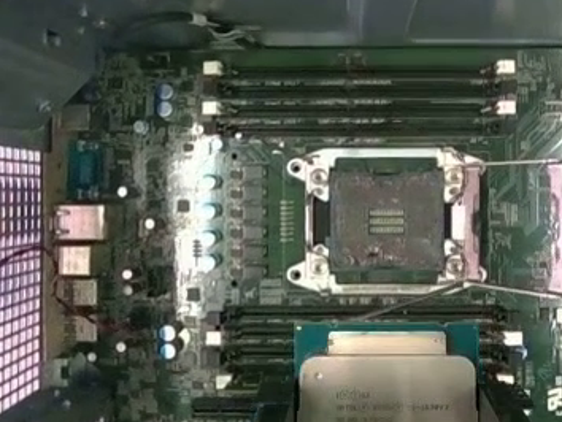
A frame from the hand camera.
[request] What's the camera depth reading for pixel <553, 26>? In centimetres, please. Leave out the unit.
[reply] 27.4
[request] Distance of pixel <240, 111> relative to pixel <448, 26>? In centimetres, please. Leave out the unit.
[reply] 11.5
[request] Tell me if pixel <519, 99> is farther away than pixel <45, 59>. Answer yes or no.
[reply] yes
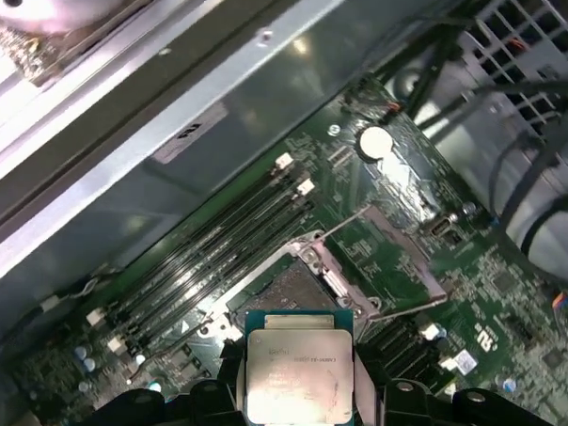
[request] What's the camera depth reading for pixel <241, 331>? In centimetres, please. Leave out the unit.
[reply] 23.4
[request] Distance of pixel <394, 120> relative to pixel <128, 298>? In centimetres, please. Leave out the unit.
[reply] 20.7
